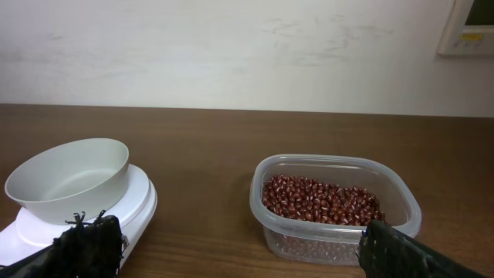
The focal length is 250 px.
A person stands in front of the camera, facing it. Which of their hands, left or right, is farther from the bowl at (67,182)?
left
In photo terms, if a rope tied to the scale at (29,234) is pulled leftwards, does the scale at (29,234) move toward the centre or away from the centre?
away from the centre
